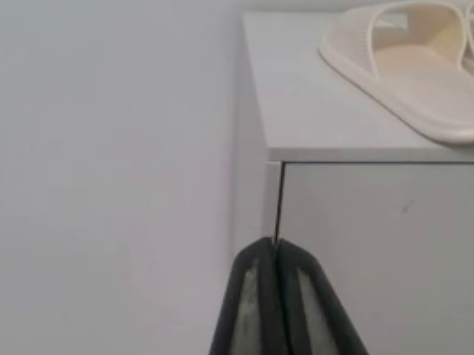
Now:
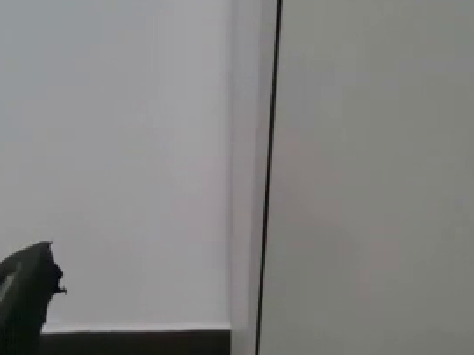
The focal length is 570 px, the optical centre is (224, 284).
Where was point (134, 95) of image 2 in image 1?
[144, 257]
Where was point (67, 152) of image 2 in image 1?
[83, 297]
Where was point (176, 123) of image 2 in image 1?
[180, 277]
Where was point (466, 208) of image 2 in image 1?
out of view
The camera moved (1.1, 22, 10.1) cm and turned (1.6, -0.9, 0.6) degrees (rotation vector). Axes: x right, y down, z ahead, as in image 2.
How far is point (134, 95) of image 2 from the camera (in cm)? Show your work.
Match in image 1: (144, 257)
Lens distortion: small
Corrected for the turn = (144, 257) rotated by (-1.6, 0.9, -0.6) degrees = (153, 274)
Disparity in y = 274 − 95 = 179 px
Pixels from centre = 274 − 284 = -10 px
Depth = (focal length × move down − pixels from centre × move ahead) / disparity = (570 × 22 − (-10) × 10.1) / 179 = (12540 − (-101)) / 179 = 12641 / 179 = 70.6 cm
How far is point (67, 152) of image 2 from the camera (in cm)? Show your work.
Match in image 1: (83, 297)
Lens distortion: small
Corrected for the turn = (83, 297) rotated by (-1.6, 0.9, -0.6) degrees = (93, 314)
Disparity in y = 314 − 152 = 162 px
Pixels from centre = 314 − 284 = 30 px
Depth = (focal length × move down − pixels from centre × move ahead) / disparity = (570 × 22 − 30 × 10.1) / 162 = (12540 − 303) / 162 = 12237 / 162 = 75.5 cm
